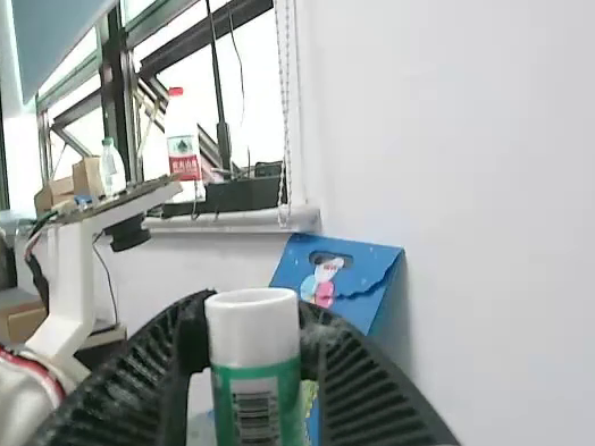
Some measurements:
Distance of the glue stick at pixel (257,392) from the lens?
0.107m
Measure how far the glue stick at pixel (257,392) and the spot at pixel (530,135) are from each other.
0.441m
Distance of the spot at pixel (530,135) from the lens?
0.471m
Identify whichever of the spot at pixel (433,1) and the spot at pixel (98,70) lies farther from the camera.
The spot at pixel (98,70)
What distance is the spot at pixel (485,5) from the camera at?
0.494m
